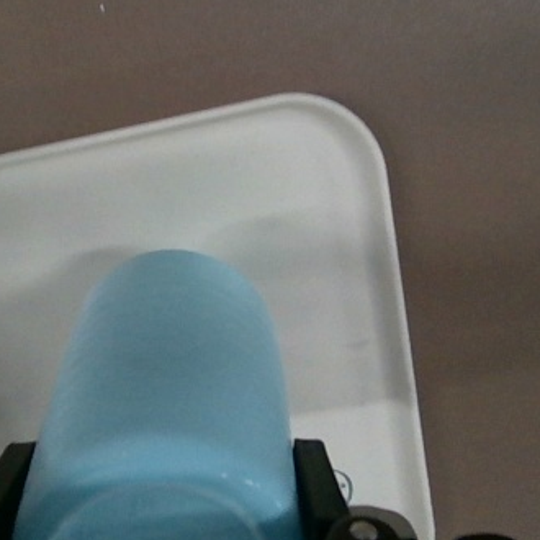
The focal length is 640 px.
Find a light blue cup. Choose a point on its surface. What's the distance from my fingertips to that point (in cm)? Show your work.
Where the fingertips would meet: at (166, 469), depth ≈ 16.4 cm
Light blue cup: at (159, 504), depth ≈ 11.3 cm
Forward = object depth - fingertip depth = 11.3 - 16.4 = -5.1 cm
Right of the fingertips ≈ 0.2 cm
Down from the fingertips ≈ -1.3 cm
Straight-line distance = sqrt(forward^2 + right^2 + down^2) = sqrt((-5.1)^2 + 0.2^2 + (-1.3)^2) = 5.3 cm
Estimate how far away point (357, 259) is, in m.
0.242
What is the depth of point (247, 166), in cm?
23.2
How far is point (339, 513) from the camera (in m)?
0.122
